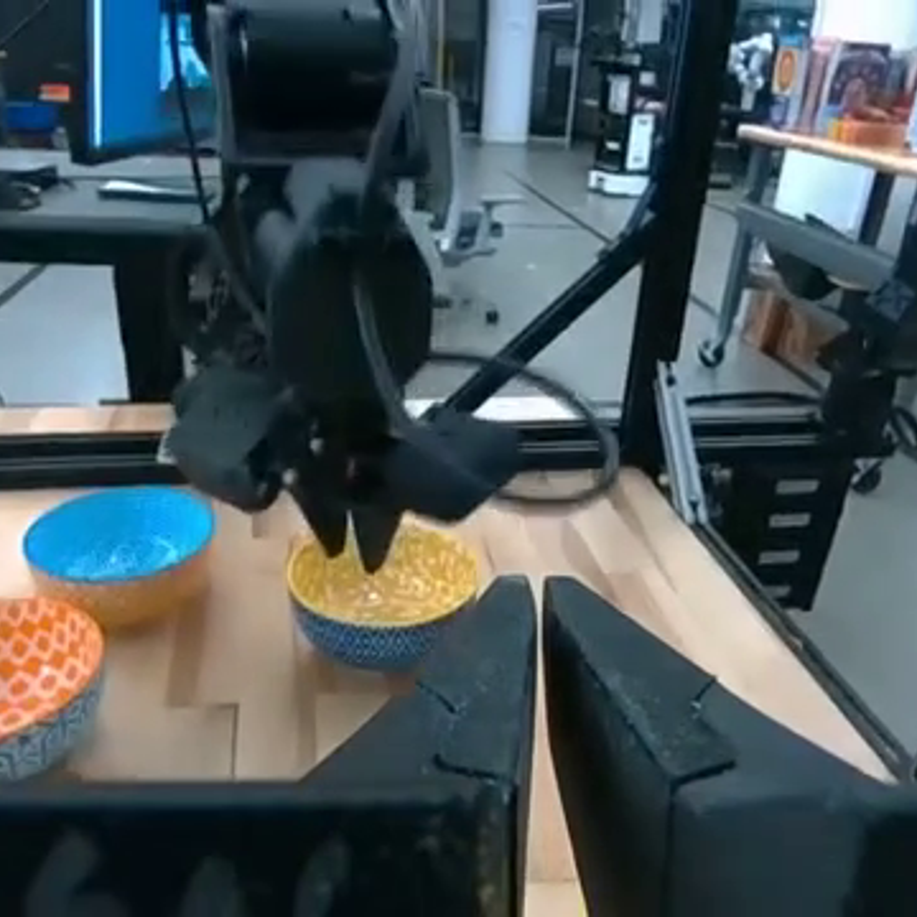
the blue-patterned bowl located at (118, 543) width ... 11.5 cm
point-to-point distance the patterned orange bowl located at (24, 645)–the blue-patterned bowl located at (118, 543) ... 11.0 cm
